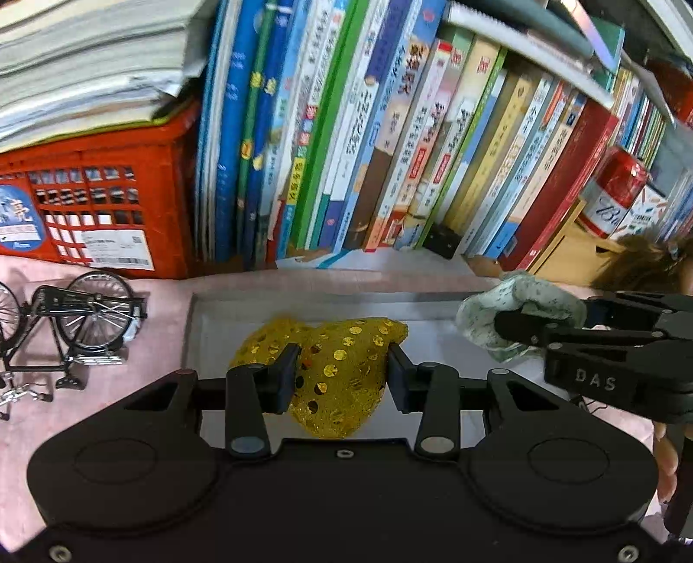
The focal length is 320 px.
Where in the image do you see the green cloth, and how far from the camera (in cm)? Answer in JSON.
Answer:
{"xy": [520, 299], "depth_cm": 17.6}

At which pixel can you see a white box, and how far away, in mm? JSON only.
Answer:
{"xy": [217, 312], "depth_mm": 219}

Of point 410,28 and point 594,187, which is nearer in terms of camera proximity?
point 410,28

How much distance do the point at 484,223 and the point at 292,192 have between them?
222 mm

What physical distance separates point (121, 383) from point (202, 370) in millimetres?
63

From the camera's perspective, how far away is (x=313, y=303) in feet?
0.779

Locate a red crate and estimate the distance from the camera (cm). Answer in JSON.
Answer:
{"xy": [100, 204], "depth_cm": 18.0}

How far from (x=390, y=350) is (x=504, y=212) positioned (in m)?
0.273

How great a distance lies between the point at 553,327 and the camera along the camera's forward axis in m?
0.147

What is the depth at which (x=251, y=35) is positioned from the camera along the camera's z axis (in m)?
0.145

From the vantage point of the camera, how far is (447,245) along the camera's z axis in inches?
13.79

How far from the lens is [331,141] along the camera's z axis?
23.0 cm

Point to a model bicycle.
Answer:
(65, 321)

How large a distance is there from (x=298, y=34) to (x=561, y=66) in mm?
219

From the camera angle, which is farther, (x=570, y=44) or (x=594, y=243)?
(x=594, y=243)

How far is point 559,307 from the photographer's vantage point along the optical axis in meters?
0.162

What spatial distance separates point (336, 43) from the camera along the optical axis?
16.8 cm

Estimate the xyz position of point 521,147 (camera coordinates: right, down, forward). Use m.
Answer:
(0.176, -0.124, 0.271)

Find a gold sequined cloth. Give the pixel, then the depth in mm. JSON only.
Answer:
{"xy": [342, 377], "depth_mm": 131}

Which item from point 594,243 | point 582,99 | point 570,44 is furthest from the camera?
point 594,243

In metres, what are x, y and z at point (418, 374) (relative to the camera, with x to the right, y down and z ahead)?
(0.025, 0.035, 0.104)

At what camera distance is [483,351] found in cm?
26.4
